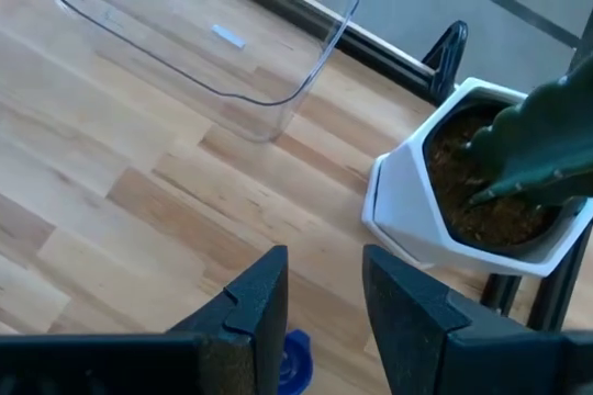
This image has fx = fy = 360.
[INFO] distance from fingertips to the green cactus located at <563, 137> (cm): 14.0
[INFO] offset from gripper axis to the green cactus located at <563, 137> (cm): right 11.7; up 2.4
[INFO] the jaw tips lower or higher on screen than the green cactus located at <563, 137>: lower
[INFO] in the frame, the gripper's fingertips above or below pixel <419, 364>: above
